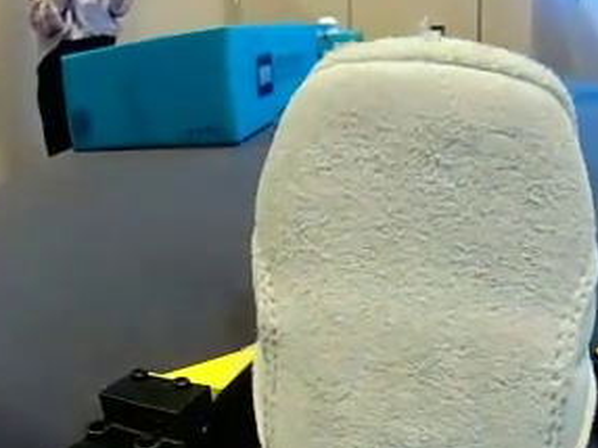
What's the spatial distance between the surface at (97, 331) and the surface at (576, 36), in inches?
90.8 in
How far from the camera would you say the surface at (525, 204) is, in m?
0.054 m
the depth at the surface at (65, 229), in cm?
34.6 cm
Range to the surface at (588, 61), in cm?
173.8 cm
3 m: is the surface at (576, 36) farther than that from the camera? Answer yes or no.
No
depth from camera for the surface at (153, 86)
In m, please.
0.529 m
